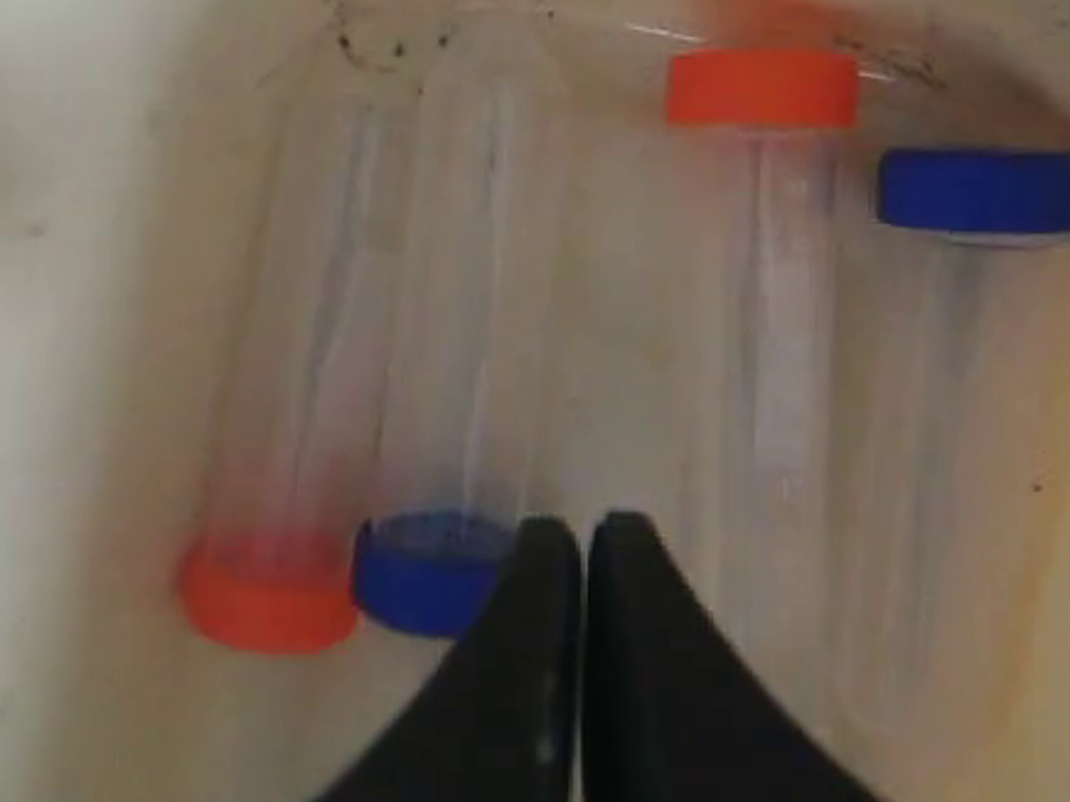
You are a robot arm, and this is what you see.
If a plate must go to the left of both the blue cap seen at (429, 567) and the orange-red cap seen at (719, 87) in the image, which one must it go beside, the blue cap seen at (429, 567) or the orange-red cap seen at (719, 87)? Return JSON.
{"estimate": "the blue cap"}

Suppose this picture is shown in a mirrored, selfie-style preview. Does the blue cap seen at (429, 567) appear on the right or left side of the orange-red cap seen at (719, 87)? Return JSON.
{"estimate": "right"}

